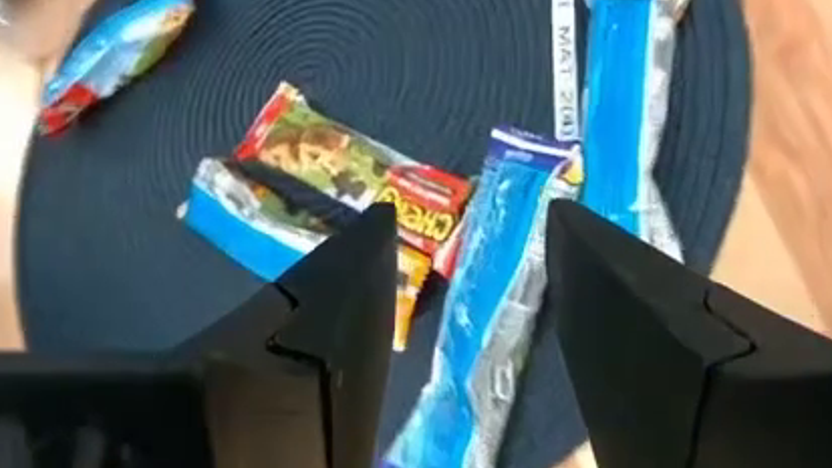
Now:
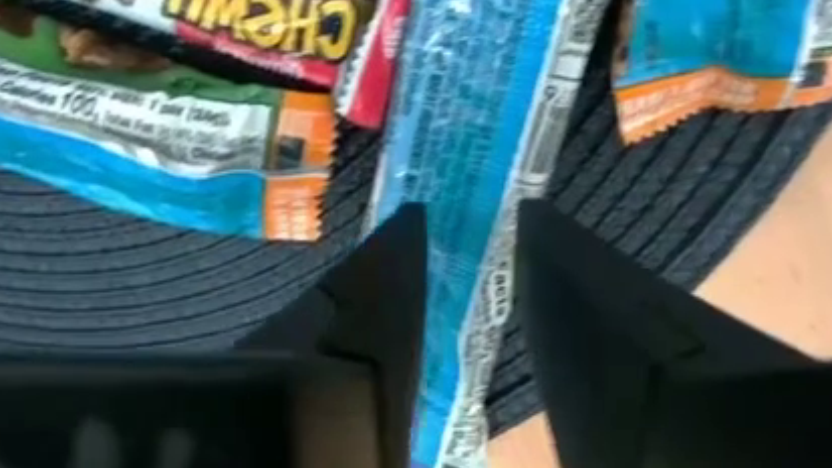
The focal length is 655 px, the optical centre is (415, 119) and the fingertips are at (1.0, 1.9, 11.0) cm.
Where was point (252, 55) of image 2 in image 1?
[404, 233]
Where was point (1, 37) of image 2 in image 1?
[283, 214]
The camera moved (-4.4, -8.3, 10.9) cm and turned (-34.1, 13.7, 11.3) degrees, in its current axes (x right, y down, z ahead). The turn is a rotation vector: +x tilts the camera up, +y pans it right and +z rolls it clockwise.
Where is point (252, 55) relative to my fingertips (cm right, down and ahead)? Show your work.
In image 1: (404, 233)
Lens distortion: small
Without the rotation = (404, 233) rotated by (34.1, -13.7, -11.3) degrees = (215, -160)
Parallax in y = -160 - 55 = -215 px
Pixels from centre = -160 - 119 = -279 px
Depth = (focal length * move down - pixels from centre * move ahead) / parallax = (655 * (-8.3) - (-279) * 10.9) / (-215) = (-5436.5 - (-3041.1)) / (-215) = -2395.4 / (-215) = 11.1 cm
Right of the camera = (x - centre x) * depth / focal length = (252 - 415) * 11.1 / 655 = -2.8 cm
Down from the camera = (y - centre y) * depth / focal length = (55 - 119) * 11.1 / 655 = -1.1 cm
From the fingertips = (right, down, depth) - fingertips = (-2.8, -1.1, 11.1) - (1.0, 1.9, 11.0) = (-3.8, -3.0, 0.1) cm
Is that point where the fingertips would close? no
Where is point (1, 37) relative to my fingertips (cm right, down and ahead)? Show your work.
In image 1: (283, 214)
Lens distortion: small
Without the rotation = (283, 214) rotated by (34.1, -13.7, -11.3) degrees = (66, -158)
Parallax in y = -158 - 37 = -195 px
Pixels from centre = -158 - 119 = -277 px
Depth = (focal length * move down - pixels from centre * move ahead) / parallax = (655 * (-8.3) - (-277) * 10.9) / (-195) = (-5436.5 - (-3019.3)) / (-195) = -2417.2 / (-195) = 12.4 cm
Right of the camera = (x - centre x) * depth / focal length = (1 - 415) * 12.4 / 655 = -7.8 cm
Down from the camera = (y - centre y) * depth / focal length = (37 - 119) * 12.4 / 655 = -1.6 cm
From the fingertips = (right, down, depth) - fingertips = (-7.8, -1.6, 12.4) - (1.0, 1.9, 11.0) = (-8.8, -3.5, 1.4) cm
Is that point where the fingertips would close? no
